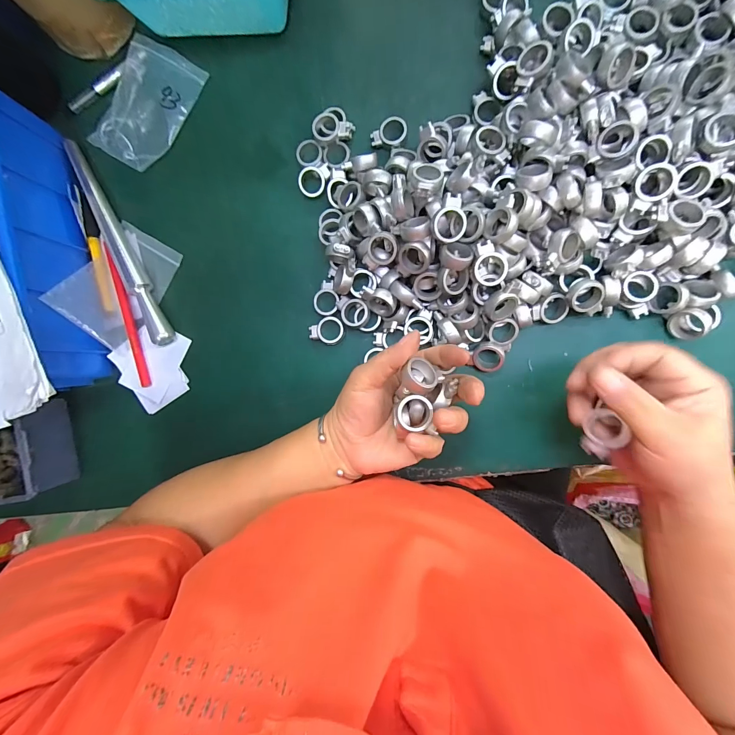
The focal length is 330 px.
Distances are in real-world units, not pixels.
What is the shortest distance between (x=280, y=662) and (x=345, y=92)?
0.427 meters

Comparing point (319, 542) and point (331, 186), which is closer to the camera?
point (319, 542)

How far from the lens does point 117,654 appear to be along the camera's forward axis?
0.442ft

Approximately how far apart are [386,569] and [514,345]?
8.44 inches

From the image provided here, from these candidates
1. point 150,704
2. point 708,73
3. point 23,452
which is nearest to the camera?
point 150,704

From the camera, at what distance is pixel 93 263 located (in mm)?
347

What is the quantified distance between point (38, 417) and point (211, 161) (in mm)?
307

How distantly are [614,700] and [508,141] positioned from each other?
0.350m

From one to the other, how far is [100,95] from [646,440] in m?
0.575

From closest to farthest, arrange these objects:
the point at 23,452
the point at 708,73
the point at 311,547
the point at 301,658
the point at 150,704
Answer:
the point at 150,704 → the point at 301,658 → the point at 311,547 → the point at 708,73 → the point at 23,452

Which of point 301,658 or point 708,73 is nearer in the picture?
point 301,658

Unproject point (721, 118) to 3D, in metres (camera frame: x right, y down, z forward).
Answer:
(0.261, -0.183, 0.243)

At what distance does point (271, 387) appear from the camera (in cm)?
32.6

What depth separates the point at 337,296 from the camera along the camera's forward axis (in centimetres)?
31.2

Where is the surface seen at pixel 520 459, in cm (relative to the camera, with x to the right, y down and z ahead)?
(14.0, 8.5, 30.2)

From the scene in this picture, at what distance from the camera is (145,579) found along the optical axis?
17.4cm

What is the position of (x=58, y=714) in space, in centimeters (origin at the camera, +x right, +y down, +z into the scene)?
(-10.4, 11.7, 11.1)

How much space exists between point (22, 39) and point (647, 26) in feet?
1.843

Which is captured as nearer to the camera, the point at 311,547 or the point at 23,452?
the point at 311,547

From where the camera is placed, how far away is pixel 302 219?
322 mm

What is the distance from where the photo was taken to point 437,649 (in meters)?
0.156

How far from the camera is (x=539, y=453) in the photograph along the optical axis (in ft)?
0.985

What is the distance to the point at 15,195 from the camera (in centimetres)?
28.8
